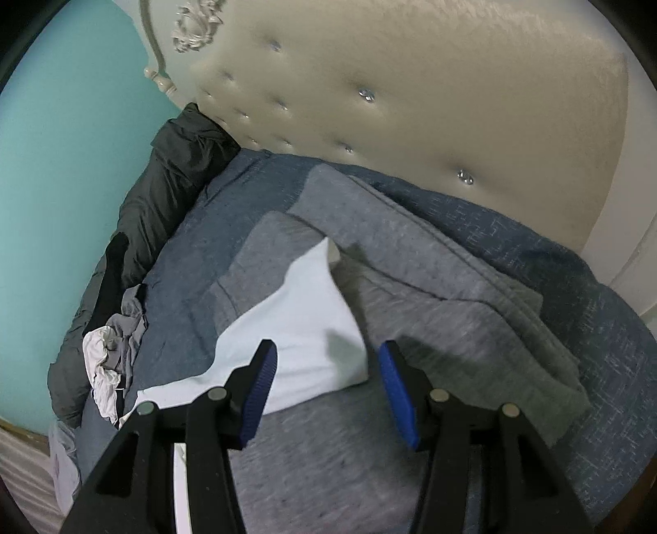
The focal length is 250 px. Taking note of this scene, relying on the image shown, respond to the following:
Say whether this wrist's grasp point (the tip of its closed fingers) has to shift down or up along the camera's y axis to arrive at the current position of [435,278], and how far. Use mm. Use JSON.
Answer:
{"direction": "up", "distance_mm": 38}

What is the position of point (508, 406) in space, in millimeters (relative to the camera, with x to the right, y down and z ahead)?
(62, 43, 63)

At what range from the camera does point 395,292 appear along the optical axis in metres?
0.138

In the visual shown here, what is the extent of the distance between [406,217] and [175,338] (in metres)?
0.542

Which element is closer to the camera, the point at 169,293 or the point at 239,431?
the point at 239,431

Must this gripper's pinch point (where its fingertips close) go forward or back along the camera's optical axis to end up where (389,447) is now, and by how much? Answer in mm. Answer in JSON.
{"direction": "back", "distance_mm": 41}

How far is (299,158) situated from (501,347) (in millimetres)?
474

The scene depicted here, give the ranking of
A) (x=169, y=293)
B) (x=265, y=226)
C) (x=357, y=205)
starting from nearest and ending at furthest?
1. (x=357, y=205)
2. (x=265, y=226)
3. (x=169, y=293)

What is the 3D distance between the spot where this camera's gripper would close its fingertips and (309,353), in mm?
19

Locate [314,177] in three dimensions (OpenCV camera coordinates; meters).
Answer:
(-0.014, -0.105, 0.238)

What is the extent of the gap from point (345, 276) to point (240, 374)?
0.298 ft

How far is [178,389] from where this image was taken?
0.397m

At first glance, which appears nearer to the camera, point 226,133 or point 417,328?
point 417,328

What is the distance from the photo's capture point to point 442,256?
0.421 feet

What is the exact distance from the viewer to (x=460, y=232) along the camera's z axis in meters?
0.229

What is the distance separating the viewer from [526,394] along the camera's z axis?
77 mm

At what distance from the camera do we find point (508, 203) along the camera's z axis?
0.611 feet

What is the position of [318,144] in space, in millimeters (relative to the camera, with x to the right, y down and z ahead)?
(-17, -228, 374)

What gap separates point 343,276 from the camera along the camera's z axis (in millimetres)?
159

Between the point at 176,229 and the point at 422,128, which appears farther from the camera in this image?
the point at 176,229

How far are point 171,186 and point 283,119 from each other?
51.9cm

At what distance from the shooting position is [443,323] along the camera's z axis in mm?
111

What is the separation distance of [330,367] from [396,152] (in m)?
0.247

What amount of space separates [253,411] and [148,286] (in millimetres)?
872

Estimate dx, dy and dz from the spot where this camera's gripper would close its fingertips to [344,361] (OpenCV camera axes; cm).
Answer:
(0.7, 0.4, -0.3)

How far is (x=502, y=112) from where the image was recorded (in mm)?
115

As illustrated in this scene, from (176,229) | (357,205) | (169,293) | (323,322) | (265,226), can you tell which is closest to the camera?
(323,322)
